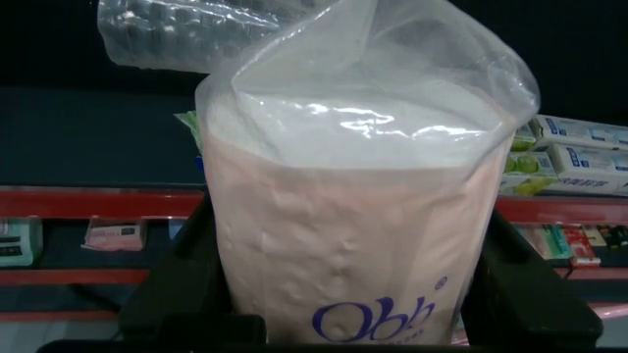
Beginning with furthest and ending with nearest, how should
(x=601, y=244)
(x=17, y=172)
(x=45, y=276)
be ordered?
(x=601, y=244)
(x=45, y=276)
(x=17, y=172)

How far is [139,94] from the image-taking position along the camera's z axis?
1.399 feet

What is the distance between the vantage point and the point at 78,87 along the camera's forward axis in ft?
1.366

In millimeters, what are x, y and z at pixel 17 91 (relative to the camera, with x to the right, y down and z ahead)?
(-376, -108, 400)

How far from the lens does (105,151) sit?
0.382 meters

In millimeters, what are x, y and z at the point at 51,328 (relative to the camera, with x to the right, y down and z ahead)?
(-857, 498, 1032)

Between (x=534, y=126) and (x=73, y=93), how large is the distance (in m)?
0.607

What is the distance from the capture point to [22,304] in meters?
0.970

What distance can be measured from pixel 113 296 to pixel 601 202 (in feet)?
3.972

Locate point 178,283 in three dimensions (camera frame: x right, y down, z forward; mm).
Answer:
(-33, 26, 77)

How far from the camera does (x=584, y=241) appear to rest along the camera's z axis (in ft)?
3.024

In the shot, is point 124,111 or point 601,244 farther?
point 601,244

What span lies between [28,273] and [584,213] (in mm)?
1030

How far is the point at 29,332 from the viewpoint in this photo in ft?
3.337

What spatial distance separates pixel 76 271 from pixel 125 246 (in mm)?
111

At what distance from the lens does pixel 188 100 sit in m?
0.435

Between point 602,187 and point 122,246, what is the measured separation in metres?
0.874

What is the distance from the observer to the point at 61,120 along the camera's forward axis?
39.3 cm

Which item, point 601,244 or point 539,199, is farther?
point 601,244

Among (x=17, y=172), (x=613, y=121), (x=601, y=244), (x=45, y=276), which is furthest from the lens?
(x=601, y=244)

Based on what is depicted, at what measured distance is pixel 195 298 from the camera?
7.3 cm

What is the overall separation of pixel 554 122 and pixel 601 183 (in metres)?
0.096
